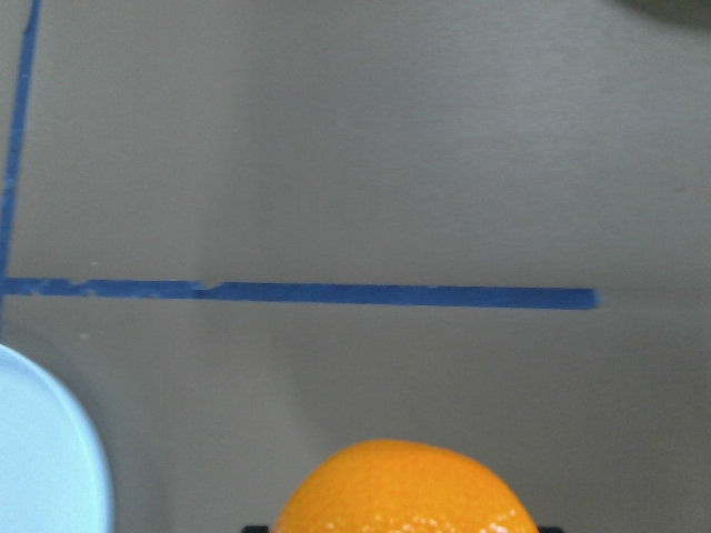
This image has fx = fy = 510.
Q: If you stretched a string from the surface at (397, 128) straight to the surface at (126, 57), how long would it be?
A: 17.1 centimeters
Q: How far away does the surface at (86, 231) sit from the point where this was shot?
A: 29.1 centimeters
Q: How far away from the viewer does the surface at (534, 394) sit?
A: 23.5 centimeters
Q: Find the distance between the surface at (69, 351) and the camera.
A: 28.0 centimeters
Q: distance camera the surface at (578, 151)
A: 24.8 centimeters
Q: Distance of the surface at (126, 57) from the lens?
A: 30.5 centimeters
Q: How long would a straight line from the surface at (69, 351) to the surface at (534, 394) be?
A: 24.2 centimeters
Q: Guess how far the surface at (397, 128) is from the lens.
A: 26.7 centimeters
